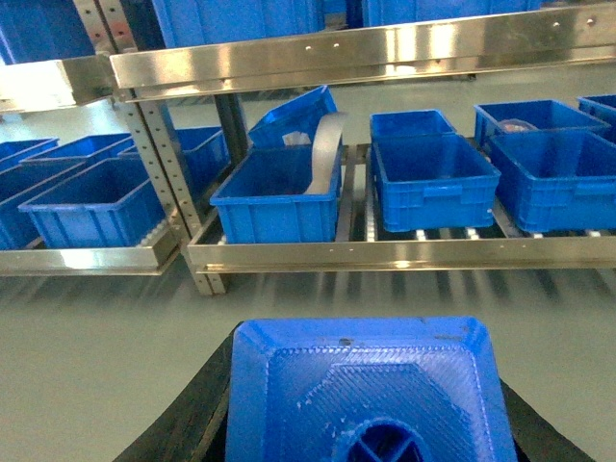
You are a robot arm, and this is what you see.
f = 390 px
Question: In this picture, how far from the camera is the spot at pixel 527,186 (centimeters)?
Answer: 106.4

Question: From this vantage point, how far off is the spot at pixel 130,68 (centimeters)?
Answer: 86.7

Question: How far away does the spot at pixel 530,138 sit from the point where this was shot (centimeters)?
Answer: 136.8

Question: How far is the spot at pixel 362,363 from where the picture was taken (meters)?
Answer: 0.065

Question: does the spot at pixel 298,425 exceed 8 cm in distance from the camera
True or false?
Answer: False.

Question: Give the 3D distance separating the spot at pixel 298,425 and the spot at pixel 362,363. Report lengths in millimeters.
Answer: 14

